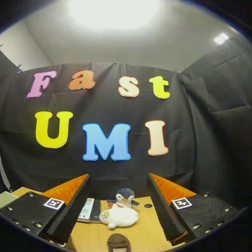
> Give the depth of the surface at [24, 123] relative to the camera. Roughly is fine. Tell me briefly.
29 in or so.
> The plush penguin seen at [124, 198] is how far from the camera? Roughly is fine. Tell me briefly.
The camera is 19 in from the plush penguin seen at [124, 198].
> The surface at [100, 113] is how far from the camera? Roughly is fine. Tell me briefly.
About 34 in.
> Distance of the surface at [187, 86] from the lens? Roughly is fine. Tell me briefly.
That's 36 in.
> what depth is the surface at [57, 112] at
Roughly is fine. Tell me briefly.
Roughly 32 in.
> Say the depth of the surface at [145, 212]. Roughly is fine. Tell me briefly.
Estimated at 19 in.
